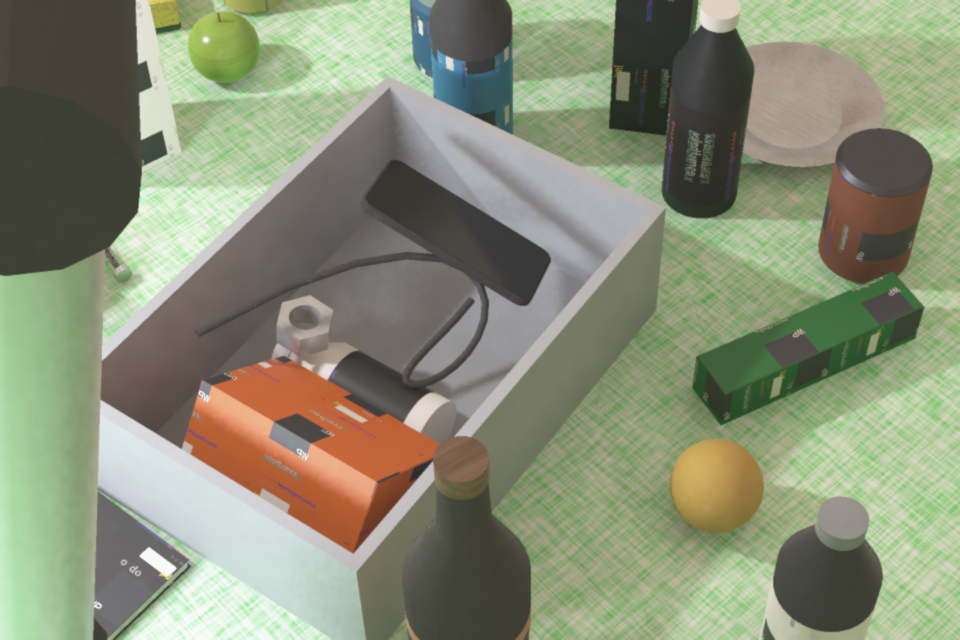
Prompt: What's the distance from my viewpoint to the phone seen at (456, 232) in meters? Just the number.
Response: 1.278

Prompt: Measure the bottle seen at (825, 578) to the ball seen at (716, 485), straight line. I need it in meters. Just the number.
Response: 0.171

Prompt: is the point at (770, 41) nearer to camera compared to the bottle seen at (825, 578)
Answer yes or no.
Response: No.

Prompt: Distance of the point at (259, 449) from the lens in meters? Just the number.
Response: 1.162

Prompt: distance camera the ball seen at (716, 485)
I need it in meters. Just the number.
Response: 1.175

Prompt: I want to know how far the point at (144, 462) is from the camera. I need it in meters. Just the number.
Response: 1.161

